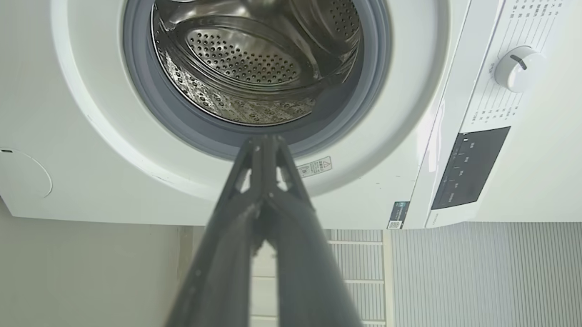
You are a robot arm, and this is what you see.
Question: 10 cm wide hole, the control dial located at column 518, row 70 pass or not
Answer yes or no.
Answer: yes

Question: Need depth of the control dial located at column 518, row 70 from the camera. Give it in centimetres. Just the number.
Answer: 43.6

